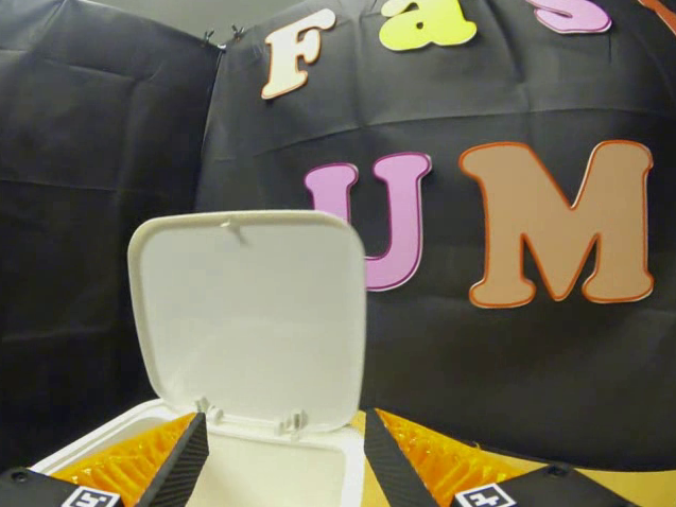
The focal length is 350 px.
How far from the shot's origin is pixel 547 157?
0.506 metres

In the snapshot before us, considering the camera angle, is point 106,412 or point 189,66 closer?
point 106,412

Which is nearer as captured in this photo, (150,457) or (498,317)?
(150,457)

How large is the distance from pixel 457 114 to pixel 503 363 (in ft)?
1.738

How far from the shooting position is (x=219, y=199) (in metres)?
1.016

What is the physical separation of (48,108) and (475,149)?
1040 mm

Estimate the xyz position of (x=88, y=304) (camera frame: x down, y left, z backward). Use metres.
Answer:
(0.144, 0.689, -0.782)

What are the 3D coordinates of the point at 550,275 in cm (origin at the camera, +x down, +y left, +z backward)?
(2.8, -36.0, -51.1)

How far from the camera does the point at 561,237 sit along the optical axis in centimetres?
49.7

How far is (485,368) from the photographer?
0.577m

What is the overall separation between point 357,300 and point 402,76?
2.212ft

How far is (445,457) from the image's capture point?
0.310 ft

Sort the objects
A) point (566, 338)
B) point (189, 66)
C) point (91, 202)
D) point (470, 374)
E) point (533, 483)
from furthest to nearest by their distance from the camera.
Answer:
point (189, 66) → point (91, 202) → point (470, 374) → point (566, 338) → point (533, 483)

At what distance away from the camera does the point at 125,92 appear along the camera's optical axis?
0.815 m

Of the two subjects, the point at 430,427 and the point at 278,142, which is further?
the point at 278,142

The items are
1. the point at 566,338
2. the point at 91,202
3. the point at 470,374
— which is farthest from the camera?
the point at 91,202

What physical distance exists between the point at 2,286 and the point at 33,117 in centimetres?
52.7

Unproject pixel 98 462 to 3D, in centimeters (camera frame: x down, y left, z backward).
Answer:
(7.6, 7.6, -7.2)

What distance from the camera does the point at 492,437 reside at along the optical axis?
547 mm

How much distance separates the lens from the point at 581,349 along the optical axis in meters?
0.466

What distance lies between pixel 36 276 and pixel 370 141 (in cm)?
91.3

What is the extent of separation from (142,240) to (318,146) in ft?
2.027

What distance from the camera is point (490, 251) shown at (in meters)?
0.579
